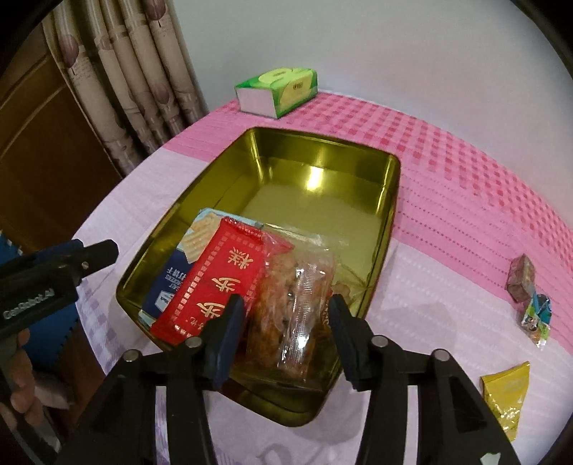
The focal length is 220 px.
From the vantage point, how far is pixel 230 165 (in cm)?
22.8

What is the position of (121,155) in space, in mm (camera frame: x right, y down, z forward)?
(-561, -298, 555)

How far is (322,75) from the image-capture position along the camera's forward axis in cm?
36.8

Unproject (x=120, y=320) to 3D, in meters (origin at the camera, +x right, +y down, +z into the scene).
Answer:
(-0.173, 0.082, 0.173)

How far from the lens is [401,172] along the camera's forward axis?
0.778 feet

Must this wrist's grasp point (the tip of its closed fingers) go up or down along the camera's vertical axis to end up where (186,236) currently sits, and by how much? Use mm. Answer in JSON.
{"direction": "up", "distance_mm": 42}

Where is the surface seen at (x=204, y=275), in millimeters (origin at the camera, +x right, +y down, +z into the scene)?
(-54, 22, 140)

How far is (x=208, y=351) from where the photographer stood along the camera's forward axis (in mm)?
71

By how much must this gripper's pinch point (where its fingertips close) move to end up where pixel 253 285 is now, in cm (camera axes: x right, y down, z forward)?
(-2.2, -0.9, 1.0)

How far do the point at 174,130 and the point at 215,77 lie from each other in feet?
0.837

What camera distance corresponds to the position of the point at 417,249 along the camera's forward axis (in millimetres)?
183

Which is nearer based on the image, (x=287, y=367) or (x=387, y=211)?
(x=287, y=367)

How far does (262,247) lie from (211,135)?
0.926 ft

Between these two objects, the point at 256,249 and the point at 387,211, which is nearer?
the point at 256,249

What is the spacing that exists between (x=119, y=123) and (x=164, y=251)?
67.8 cm

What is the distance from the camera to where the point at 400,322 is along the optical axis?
15.2cm

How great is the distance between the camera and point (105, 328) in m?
0.167

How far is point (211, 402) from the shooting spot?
13.2cm

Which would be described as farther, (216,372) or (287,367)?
(287,367)

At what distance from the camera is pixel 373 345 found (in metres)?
0.073

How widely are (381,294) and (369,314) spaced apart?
0.020 m

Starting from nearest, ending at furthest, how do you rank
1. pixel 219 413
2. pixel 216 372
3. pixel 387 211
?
pixel 216 372
pixel 219 413
pixel 387 211

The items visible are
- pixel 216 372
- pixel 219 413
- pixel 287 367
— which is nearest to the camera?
pixel 216 372

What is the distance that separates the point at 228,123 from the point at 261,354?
1.228 feet

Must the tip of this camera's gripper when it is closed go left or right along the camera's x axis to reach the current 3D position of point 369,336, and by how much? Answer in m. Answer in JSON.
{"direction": "right", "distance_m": 0.034}

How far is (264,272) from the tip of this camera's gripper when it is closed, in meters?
0.025

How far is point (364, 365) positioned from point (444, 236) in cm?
18.6
